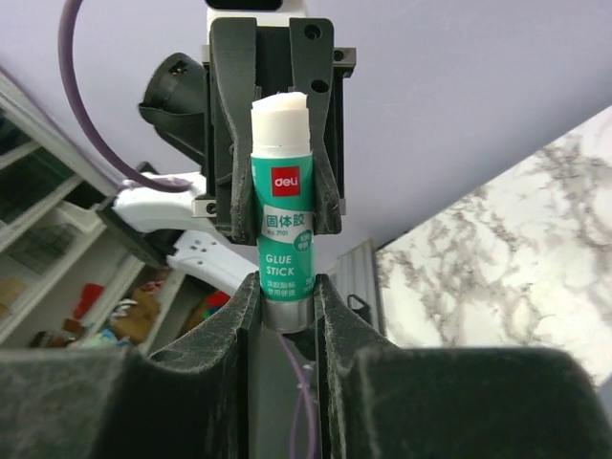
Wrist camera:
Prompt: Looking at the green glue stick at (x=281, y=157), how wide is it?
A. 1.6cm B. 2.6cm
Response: A

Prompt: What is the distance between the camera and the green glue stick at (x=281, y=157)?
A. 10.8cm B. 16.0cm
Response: A

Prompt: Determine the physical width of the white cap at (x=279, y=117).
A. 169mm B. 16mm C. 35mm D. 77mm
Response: B

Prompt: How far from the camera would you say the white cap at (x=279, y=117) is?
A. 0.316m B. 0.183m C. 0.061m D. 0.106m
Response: D

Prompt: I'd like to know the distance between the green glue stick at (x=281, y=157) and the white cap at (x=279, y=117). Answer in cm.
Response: 1.1cm

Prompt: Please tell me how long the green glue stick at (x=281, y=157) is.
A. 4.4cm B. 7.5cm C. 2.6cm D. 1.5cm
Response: B

